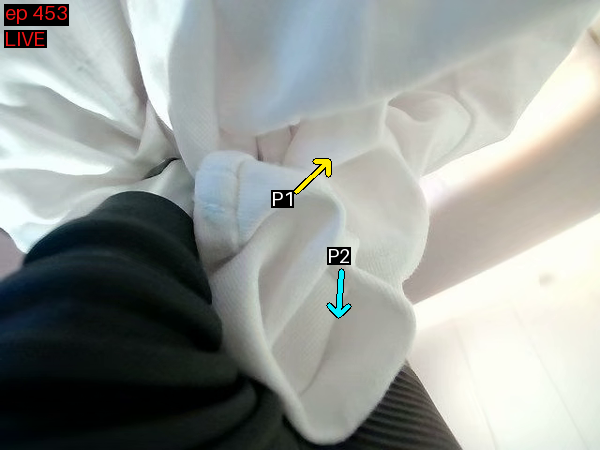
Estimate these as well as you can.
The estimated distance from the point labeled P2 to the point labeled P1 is 42 mm.
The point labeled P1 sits 85 mm from the camera.
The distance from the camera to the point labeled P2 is 77 mm.
